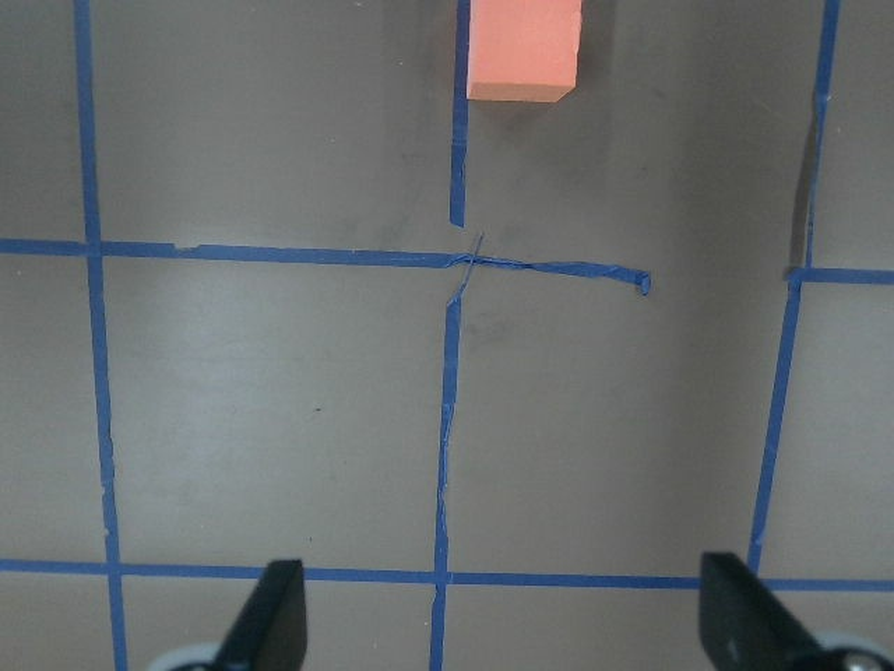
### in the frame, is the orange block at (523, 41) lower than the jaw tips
No.

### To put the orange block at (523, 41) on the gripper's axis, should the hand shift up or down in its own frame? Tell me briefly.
Move the gripper up.

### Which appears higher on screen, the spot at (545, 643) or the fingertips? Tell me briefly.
In the picture, the fingertips appear higher than the spot at (545, 643).

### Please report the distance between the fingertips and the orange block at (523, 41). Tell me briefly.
Looks like 29.9 cm.

